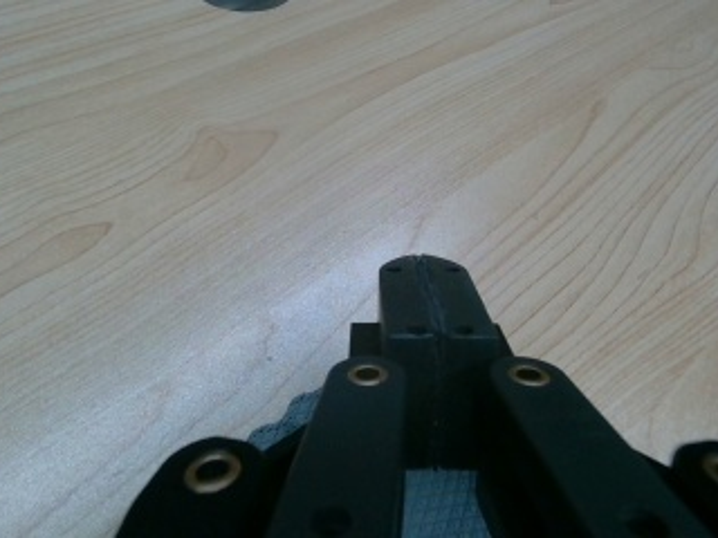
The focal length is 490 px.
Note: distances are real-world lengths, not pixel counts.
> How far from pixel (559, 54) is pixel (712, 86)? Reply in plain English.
Somewhere around 7.9 centimeters.
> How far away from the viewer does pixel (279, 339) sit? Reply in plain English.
Roughly 14.5 centimeters from the viewpoint.
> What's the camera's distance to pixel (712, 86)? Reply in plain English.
Close to 23.5 centimeters.
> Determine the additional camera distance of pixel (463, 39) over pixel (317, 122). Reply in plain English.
Something like 3.8 centimeters.
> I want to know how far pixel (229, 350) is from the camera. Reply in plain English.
Approximately 14.1 centimeters.
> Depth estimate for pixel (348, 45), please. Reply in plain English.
Depth: 21.7 centimeters.
